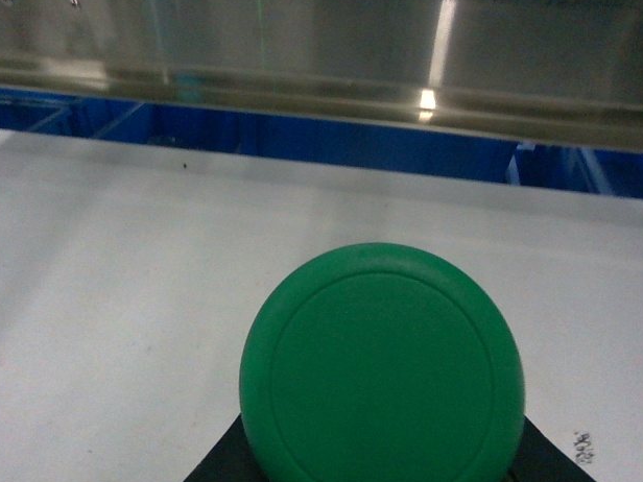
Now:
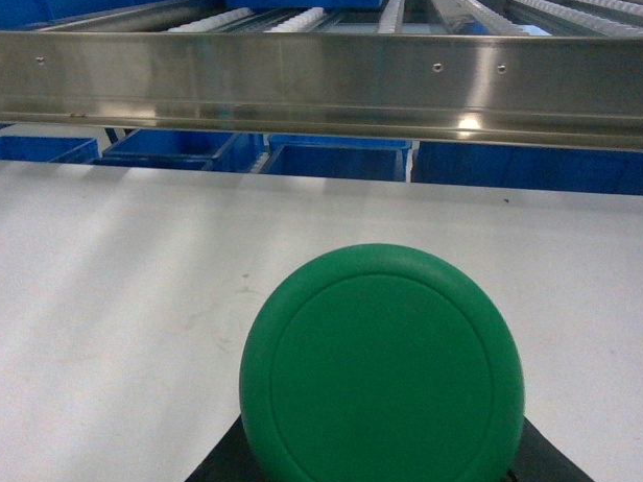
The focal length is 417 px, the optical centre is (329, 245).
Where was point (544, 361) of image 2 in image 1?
hidden
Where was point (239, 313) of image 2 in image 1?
[95, 254]
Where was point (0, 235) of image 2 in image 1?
out of view
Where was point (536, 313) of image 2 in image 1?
hidden
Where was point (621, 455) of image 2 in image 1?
hidden
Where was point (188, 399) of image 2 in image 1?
[21, 334]
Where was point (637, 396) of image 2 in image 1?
hidden
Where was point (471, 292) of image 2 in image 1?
on the gripper
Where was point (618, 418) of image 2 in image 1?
hidden
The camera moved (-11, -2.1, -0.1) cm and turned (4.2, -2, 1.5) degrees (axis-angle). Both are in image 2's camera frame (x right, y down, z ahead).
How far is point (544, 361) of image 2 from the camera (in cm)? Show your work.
Match in image 1: hidden, so can't triangulate
Depth by eye ≈ 32.3 cm
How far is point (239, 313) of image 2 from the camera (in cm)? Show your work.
Match in image 1: (95, 254)
Lens distortion: small
Corrected for the turn = (95, 254) rotated by (-4.2, 2, -1.5) degrees = (113, 290)
Shift in x = 113 − 239 = -126 px
Pixels from centre = 113 − 329 = -216 px
Depth = (focal length × move right − pixels from centre × move ahead) ÷ shift = (417 × (-11) − (-216) × (-0.1)) ÷ (-126) = (-4587 − 21.6) ÷ (-126) = -4608.6 ÷ (-126) = 36.6 cm
